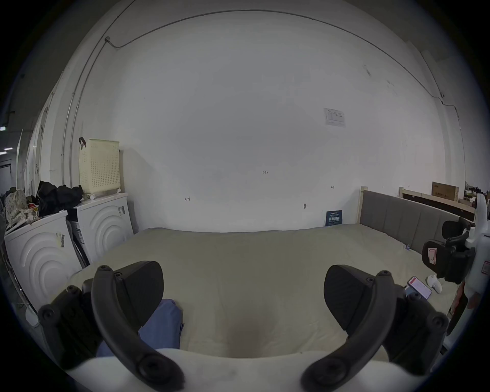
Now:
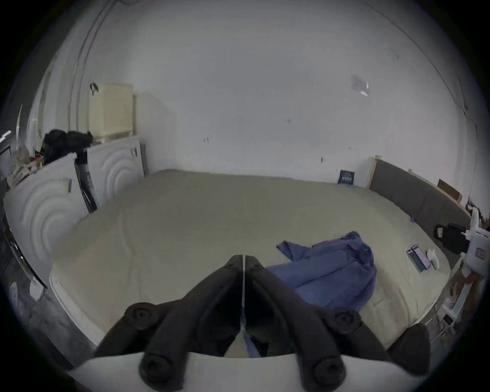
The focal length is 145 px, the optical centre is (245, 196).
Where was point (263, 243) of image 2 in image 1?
[231, 313]
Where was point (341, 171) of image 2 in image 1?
[328, 213]
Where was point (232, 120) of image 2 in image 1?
[211, 178]
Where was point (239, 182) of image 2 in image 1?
[219, 241]
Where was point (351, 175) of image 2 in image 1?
[338, 214]
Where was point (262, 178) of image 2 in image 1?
[244, 234]
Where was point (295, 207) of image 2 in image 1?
[272, 267]
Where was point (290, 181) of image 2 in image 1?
[272, 235]
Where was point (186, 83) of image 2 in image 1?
[166, 142]
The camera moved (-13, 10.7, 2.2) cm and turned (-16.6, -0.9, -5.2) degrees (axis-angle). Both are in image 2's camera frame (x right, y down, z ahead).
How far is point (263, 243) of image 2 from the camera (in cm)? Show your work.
Match in image 1: (231, 313)
Lens distortion: too large to triangulate
Estimated depth ≈ 45.8 cm
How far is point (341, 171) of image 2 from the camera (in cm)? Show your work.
Match in image 1: (328, 213)
Lens distortion: too large to triangulate
Estimated depth ≈ 113.1 cm
